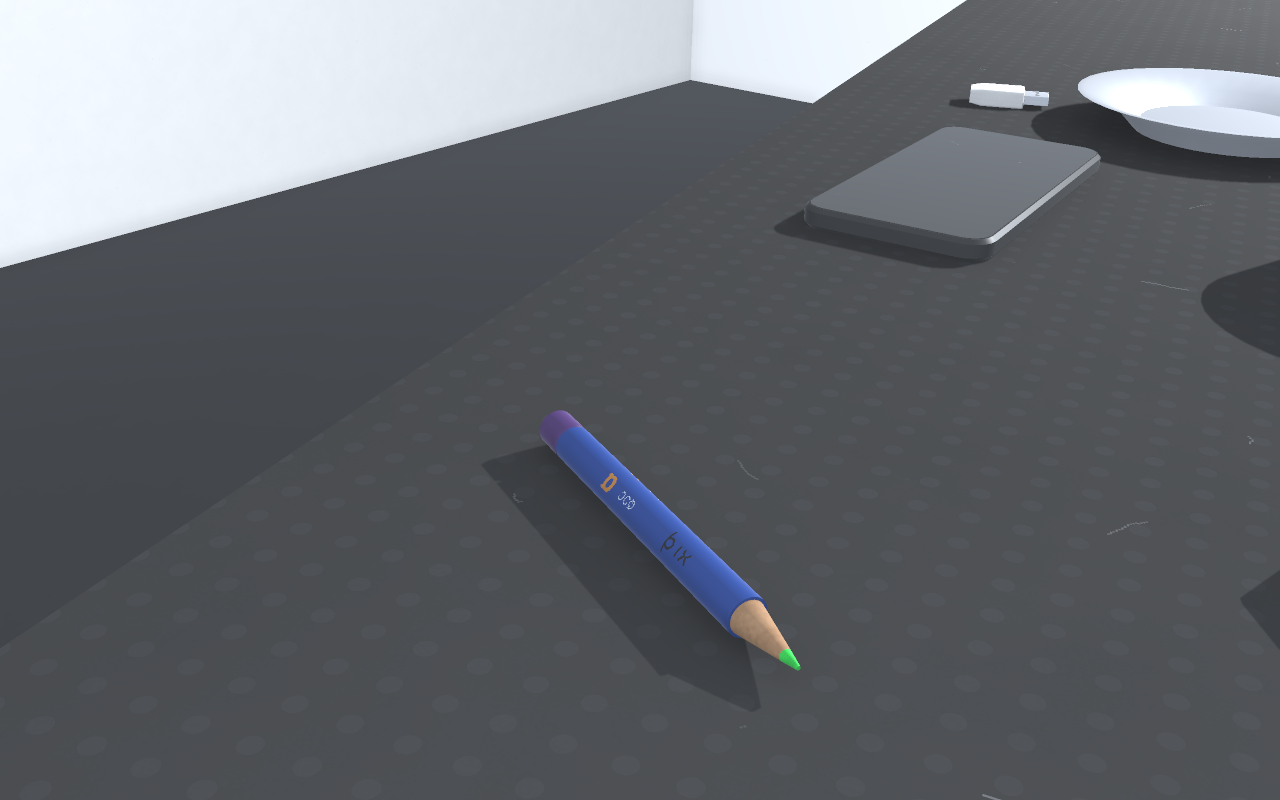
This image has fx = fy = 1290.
Query: Determine the distance from the plug at 1006,96 to the pen at 666,537. A rough figure will do.
Result: 46 centimeters.
Query: For the log: distance between point 603,468 and point 744,606? A rough figure will do.
Result: 6 centimeters.
Query: Tell me the distance from the viewpoint to the phone at 954,192. A rough figure will do.
Result: 49 centimeters.
Query: Depth reading at the pen at 666,537? A rough figure will do.
Result: 27 centimeters.
Query: distance from camera to the plug at 1006,96? A rough figure will do.
Result: 65 centimeters.
Query: Point 943,760 and the phone at 954,192: distance? A rough figure will do.
Result: 31 centimeters.
Query: Roughly how far is point 573,64 from point 736,163 in the actual scene? A rough figure will do.
Result: 390 centimeters.
Query: Guess how far point 603,468 is from the lens. A rough figure will do.
Result: 29 centimeters.
